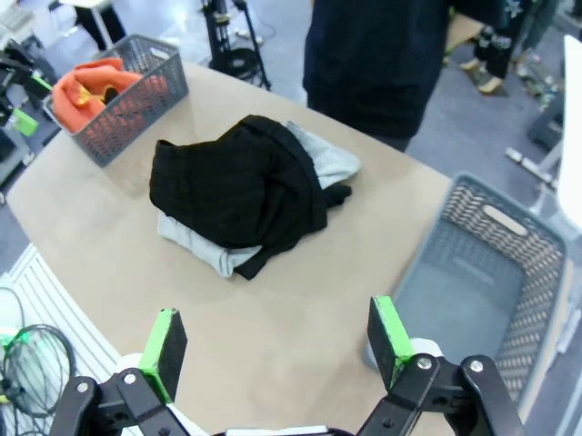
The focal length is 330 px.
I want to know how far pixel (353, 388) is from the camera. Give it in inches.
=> Around 17.0 inches
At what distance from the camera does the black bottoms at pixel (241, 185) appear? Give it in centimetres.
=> Around 42.9 centimetres
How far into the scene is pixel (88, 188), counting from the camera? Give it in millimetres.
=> Around 617 millimetres
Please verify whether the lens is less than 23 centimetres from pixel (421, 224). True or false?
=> False
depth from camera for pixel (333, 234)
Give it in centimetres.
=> Around 54.2 centimetres
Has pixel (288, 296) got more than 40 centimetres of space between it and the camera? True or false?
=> True
